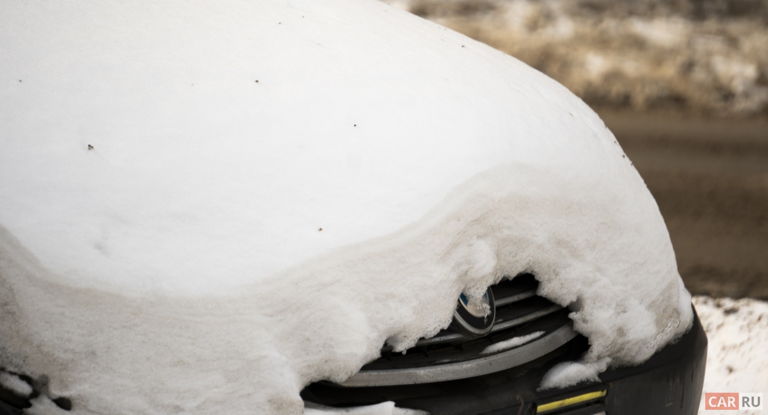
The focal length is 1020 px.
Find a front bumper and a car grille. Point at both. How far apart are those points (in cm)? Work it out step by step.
Front bumper: pixel (523, 397), depth ≈ 269.4 cm
Car grille: pixel (472, 348), depth ≈ 268.5 cm
Offset across the image ≈ 18.9 cm
Depth offset = 269.4 - 268.5 = 0.9 cm
Straight-line distance = √(offset across the image² + depth offset²) = √(18.9² + 0.9²) = 18.9 cm
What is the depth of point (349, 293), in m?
2.45
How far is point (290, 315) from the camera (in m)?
2.41
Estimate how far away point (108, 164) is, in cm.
242.7
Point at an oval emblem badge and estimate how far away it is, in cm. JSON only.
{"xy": [475, 315], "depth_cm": 263.9}
